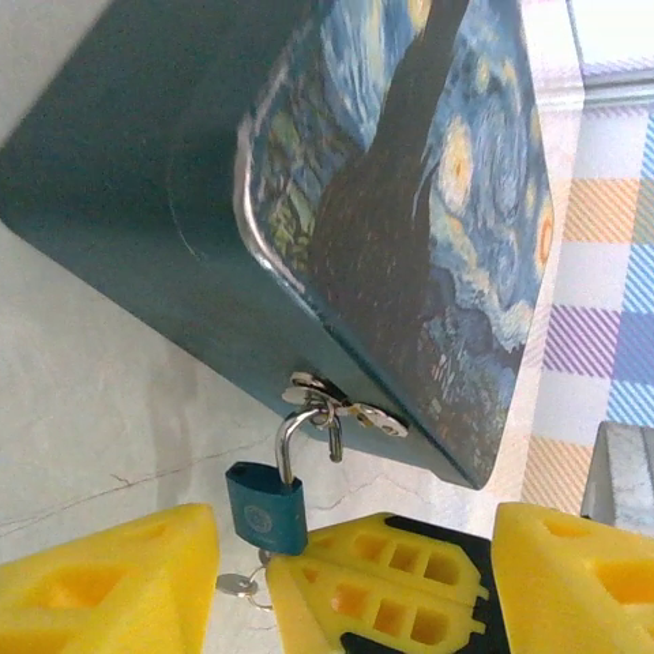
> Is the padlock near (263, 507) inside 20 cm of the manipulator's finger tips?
Yes.
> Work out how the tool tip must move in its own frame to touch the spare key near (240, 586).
Go 41 mm left, 99 mm down and 67 mm forward.
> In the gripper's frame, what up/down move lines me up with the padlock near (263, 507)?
The up/down offset of the padlock near (263, 507) from the tool axis, in the gripper frame, is 44 mm down.
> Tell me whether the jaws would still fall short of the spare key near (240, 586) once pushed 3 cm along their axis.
Yes.
